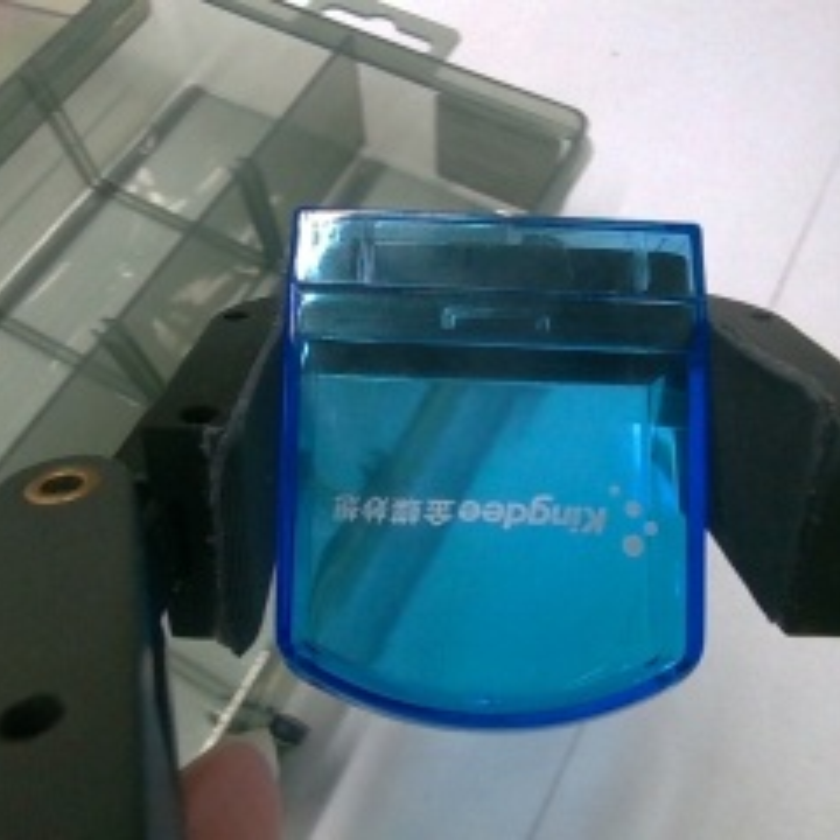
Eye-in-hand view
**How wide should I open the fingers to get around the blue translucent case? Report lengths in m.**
0.046 m

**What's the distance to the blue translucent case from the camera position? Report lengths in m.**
0.081 m

